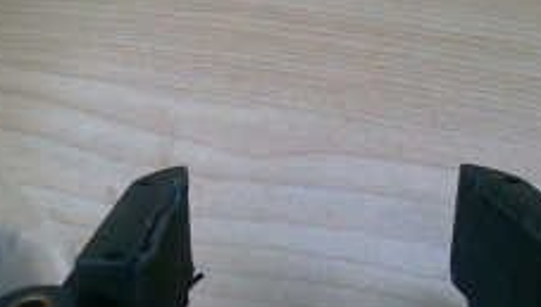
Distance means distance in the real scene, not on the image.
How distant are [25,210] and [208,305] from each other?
5.8cm

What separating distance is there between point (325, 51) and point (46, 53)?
0.10 m

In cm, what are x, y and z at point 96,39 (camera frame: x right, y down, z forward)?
(-6.1, -4.0, 18.2)

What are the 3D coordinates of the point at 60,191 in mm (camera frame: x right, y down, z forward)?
(-60, 11, 149)

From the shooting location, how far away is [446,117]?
0.14 m

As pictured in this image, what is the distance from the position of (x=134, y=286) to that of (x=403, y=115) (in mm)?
102

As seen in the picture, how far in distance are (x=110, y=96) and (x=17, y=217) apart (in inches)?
1.93

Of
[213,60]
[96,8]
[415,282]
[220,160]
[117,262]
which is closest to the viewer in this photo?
[117,262]

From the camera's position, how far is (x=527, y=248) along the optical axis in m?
0.07

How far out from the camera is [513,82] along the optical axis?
0.15m

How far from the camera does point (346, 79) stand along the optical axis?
157 mm

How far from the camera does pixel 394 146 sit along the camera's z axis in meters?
0.14

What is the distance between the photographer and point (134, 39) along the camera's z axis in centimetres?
18.0

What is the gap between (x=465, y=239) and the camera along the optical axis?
9.3 cm

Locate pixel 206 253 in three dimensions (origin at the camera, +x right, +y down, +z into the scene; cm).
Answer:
(-1.6, 2.6, 13.2)

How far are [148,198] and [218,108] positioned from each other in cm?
7.4

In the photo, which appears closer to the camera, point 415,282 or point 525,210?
point 525,210

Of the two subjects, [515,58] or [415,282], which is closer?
[415,282]

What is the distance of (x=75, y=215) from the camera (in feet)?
0.47

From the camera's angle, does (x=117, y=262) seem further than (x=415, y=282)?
No

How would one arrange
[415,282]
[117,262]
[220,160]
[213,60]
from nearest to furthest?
[117,262]
[415,282]
[220,160]
[213,60]

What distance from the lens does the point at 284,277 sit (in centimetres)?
12.6
